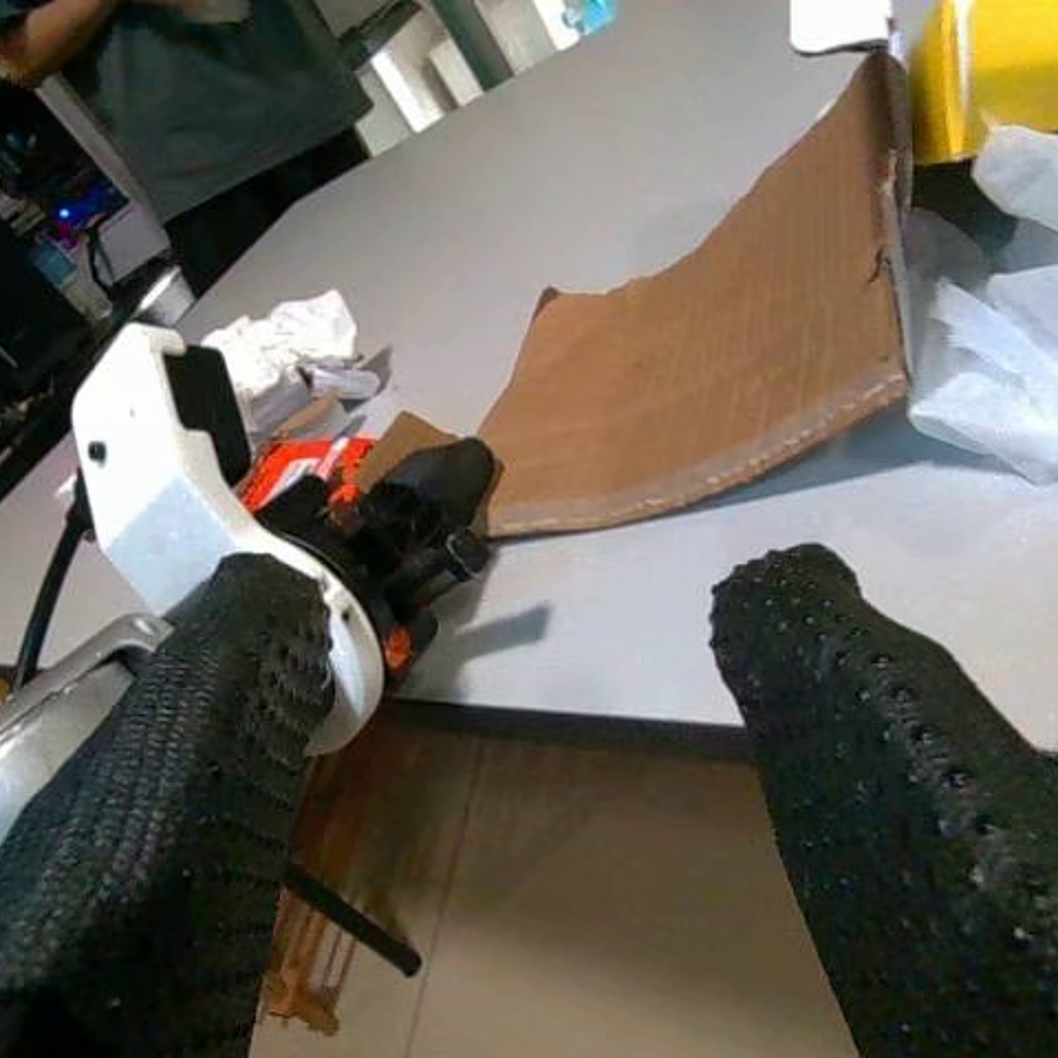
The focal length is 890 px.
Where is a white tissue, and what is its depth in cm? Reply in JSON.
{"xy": [1026, 347], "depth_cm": 18.6}
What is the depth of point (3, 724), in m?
0.191
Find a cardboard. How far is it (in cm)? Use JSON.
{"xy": [657, 391], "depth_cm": 27.3}
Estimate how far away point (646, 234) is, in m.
0.374
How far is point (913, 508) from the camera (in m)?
0.190
